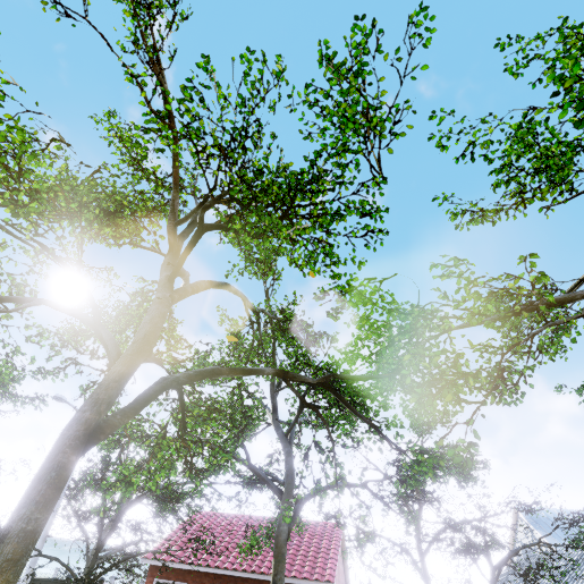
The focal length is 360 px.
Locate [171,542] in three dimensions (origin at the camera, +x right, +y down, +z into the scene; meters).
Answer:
(-7.18, 14.92, 20.14)

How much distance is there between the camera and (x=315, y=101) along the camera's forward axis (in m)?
8.07

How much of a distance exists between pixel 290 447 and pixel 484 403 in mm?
10687

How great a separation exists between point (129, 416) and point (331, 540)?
20020mm

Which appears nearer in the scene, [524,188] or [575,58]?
[575,58]

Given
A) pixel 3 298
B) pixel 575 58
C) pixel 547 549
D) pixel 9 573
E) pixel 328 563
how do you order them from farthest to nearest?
pixel 547 549 → pixel 328 563 → pixel 3 298 → pixel 575 58 → pixel 9 573

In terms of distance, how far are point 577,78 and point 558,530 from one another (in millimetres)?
26928

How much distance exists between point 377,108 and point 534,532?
27.9m

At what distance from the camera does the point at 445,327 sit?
6878mm

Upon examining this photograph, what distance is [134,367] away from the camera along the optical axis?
20.4ft

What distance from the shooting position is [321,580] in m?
16.8

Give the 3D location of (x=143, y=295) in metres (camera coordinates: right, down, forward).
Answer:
(-4.22, 0.13, 9.98)

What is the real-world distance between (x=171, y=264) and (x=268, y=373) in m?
3.75

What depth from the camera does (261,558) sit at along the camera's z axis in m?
18.5

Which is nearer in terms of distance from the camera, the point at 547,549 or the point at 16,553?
the point at 16,553

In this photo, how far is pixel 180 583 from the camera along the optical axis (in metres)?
18.1

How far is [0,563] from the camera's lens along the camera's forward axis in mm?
4023

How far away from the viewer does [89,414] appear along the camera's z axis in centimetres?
540

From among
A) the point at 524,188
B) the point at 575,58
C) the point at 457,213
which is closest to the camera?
the point at 575,58

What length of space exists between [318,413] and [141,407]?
3.54 meters

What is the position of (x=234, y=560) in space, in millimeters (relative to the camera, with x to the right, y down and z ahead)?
(-3150, 14499, 18399)

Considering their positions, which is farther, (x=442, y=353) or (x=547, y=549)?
(x=547, y=549)

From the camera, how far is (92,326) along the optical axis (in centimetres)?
780
